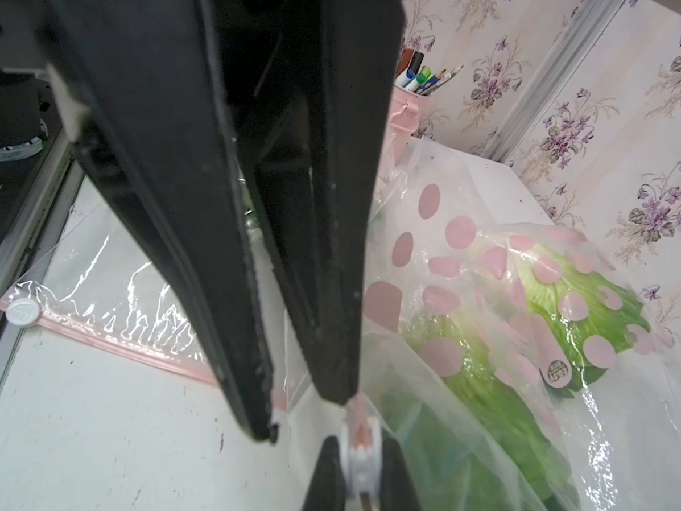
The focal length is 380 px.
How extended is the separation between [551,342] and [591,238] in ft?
1.361

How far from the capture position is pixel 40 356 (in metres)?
0.241

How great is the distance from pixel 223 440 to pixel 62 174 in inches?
10.08

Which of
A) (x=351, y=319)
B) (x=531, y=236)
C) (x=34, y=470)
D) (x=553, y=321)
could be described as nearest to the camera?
(x=351, y=319)

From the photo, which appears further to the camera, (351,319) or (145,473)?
(145,473)

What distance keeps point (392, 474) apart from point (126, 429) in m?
0.209

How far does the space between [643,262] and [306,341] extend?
27.06 inches

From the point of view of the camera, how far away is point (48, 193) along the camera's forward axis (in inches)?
12.56

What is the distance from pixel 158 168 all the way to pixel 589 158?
790 millimetres

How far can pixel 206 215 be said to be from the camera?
0.227 ft

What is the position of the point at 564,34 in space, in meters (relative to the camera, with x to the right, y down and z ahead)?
(0.426, -0.390, 0.690)

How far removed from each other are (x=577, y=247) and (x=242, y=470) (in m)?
0.373

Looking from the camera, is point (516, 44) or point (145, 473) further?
point (516, 44)

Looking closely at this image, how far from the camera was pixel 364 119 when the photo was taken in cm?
7.7

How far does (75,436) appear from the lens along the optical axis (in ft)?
0.725

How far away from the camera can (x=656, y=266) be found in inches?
22.16

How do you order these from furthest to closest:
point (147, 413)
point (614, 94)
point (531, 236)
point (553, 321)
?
point (614, 94) → point (531, 236) → point (553, 321) → point (147, 413)

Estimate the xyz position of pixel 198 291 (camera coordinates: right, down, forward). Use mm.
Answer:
(-27, 6, 76)

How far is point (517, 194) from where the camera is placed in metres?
0.717

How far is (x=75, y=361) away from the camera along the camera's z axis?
246mm

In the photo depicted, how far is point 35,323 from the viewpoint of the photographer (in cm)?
25.2

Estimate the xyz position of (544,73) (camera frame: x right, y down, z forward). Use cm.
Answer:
(40.9, -33.9, 73.1)

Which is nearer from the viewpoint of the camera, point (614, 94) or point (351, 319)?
point (351, 319)
